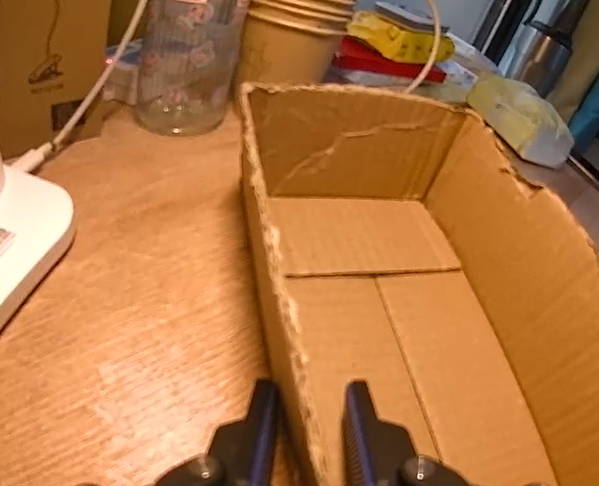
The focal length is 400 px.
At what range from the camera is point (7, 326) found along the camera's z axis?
0.119 m

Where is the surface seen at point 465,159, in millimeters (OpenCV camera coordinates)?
(89, -48, 198)

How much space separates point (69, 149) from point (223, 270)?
0.134 meters

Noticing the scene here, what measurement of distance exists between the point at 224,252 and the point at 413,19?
34.9 cm

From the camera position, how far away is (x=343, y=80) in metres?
0.384

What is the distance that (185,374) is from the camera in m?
0.129

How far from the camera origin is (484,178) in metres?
0.185

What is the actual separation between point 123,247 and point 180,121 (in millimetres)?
105

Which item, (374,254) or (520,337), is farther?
(374,254)

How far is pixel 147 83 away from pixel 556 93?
1175mm

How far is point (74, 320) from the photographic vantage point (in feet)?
0.428

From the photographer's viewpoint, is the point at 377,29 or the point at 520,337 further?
the point at 377,29

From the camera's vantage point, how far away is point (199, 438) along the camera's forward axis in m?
0.113

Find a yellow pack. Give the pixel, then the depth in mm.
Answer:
(523, 118), 378 mm

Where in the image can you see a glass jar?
(189,61)

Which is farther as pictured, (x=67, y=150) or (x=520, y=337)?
(x=67, y=150)

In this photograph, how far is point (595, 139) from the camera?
3.144ft

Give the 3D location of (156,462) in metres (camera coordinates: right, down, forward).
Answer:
(-0.045, 0.067, 0.103)

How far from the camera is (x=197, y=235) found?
0.588 ft
